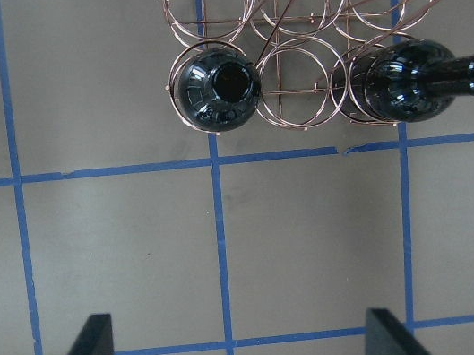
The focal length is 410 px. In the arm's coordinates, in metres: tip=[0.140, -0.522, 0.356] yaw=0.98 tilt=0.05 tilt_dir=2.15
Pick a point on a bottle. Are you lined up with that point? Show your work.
Bottle: at (219, 83)
Where the gripper would land: (210, 200)
Gap right in the picture ≈ 0.000 m
Gap up in the picture ≈ 0.106 m
Picture right, in the arm's axes = (cos(yaw), sin(yaw)) = (cos(0.98), sin(0.98)) = (0.557, 0.830)
Picture up, in the arm's axes = (-sin(yaw), cos(yaw)) = (-0.830, 0.557)
Move = gap right × picture right + gap up × picture up = 0.000 × (0.557, 0.830) + 0.106 × (-0.830, 0.557) = (-0.088, 0.059) m
New position = tip + move = (0.140, -0.522) + (-0.088, 0.059) = (0.052, -0.463) m
Distance to move = √((-0.088)² + 0.059²) = 0.106 m
Lined up (within 0.02 m)? 0.106 ≥ 0.02, so no
